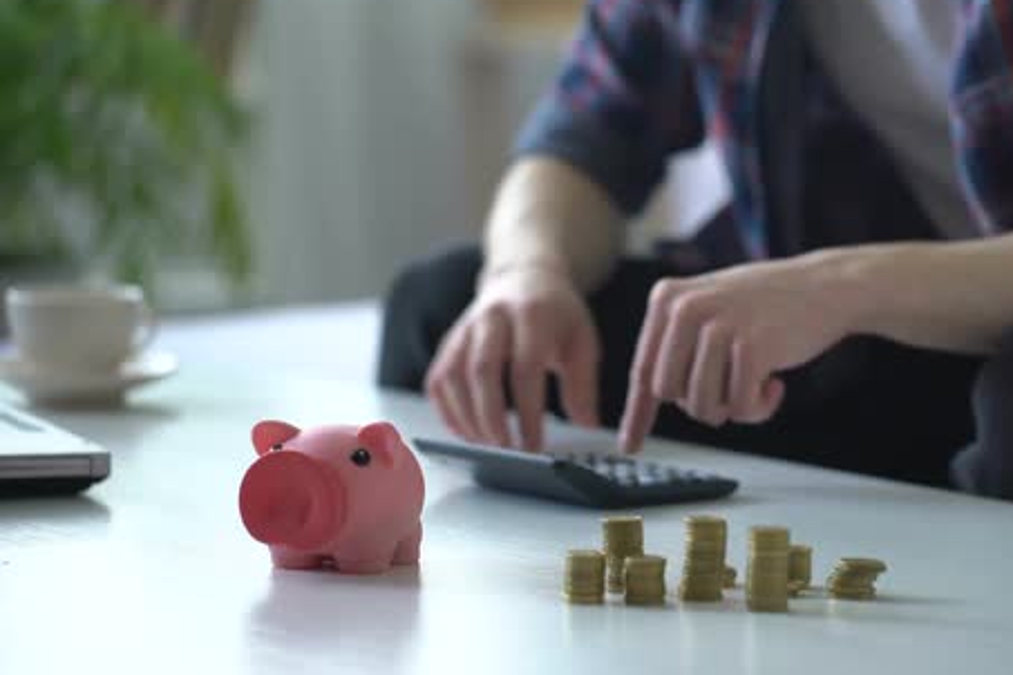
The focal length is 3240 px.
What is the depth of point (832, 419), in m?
2.218
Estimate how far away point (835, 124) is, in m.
2.412
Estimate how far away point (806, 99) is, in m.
2.411
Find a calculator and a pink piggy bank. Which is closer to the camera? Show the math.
Calculator: pixel (582, 477), depth ≈ 177.3 cm
Pink piggy bank: pixel (334, 497), depth ≈ 158.6 cm
Depths: 158.6 < 177.3
Closer to the camera: pink piggy bank
